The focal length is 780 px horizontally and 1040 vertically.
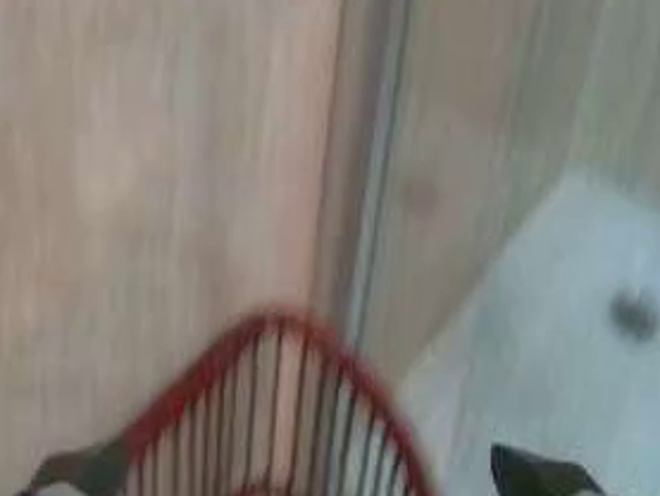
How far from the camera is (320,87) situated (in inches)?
23.59

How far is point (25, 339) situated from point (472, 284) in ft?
1.142

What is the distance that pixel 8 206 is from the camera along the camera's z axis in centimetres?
38.1

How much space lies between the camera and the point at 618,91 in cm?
52.7

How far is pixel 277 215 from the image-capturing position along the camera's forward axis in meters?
0.605

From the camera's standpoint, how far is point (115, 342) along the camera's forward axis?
19.16 inches

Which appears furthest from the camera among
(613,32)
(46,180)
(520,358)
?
(520,358)

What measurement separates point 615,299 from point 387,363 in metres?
0.201

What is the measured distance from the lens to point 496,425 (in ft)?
2.139

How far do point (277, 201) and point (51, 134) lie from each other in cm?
23.4

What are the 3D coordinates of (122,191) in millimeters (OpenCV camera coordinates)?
(-122, -25, 449)

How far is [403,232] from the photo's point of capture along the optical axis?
2.105 ft

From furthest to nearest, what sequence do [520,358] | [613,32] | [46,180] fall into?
1. [520,358]
2. [613,32]
3. [46,180]

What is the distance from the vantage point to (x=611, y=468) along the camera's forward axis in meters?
0.607

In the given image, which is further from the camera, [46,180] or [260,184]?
[260,184]

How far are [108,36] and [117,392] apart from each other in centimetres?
18.7

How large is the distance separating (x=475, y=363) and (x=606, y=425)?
0.338ft

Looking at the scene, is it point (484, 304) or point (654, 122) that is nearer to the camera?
point (654, 122)

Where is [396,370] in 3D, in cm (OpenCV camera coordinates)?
(5.8, 7.9, 68.8)

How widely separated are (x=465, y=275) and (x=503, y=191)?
0.210 feet

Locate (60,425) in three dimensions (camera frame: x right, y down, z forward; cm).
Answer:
(-16.5, 8.1, 46.8)

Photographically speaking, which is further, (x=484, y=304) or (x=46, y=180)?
(x=484, y=304)

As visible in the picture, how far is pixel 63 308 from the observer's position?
1.435 feet
